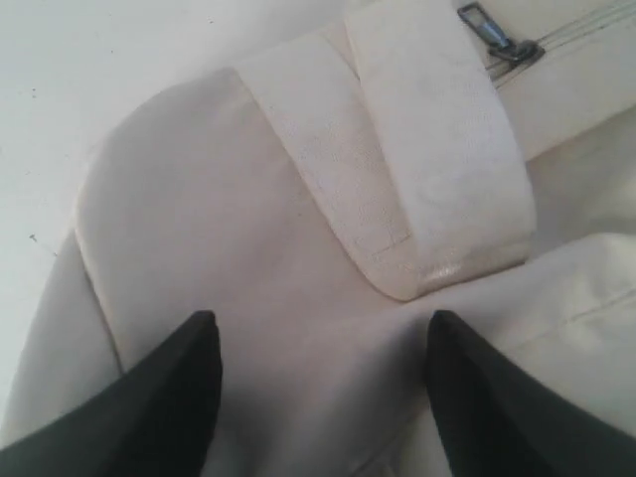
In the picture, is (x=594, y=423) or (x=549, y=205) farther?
(x=549, y=205)

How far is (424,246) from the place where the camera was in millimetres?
134

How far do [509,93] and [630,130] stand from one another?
0.040 metres

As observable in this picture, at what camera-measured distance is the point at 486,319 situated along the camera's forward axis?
0.129 metres

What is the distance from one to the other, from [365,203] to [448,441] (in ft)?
0.219

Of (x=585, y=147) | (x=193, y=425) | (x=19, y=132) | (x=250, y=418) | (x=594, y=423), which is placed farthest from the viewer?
(x=19, y=132)

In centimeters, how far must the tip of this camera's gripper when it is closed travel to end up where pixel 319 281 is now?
2.4

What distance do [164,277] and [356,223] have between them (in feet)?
0.187

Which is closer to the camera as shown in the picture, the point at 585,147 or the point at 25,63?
the point at 585,147

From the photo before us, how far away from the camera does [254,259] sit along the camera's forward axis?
0.468 feet

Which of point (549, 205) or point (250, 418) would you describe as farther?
point (549, 205)

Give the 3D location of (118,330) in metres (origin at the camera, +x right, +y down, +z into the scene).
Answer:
(-0.052, 0.030, 0.131)

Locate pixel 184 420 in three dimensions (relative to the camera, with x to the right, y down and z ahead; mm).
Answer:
(-25, 38, 92)

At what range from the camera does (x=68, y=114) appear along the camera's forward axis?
228mm

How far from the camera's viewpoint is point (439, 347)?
0.108m

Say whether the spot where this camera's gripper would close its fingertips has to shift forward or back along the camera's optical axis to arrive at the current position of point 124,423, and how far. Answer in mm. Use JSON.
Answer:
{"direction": "back", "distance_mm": 48}

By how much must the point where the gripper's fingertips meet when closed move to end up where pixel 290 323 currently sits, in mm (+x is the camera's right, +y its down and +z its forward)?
(-9, -2, 15)

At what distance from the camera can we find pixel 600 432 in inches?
2.75

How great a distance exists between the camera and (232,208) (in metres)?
0.149

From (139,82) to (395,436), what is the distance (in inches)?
7.57

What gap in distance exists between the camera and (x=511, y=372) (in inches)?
3.47

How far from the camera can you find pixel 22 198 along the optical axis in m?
0.223

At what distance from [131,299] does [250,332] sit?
34mm

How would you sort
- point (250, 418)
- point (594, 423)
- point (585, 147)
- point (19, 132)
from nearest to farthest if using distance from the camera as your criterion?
point (594, 423), point (250, 418), point (585, 147), point (19, 132)

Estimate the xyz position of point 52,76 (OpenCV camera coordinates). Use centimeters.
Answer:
(-12.3, -6.5, 23.0)

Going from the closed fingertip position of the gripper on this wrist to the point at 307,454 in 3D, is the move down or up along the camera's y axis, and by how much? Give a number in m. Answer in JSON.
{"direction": "down", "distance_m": 0.026}
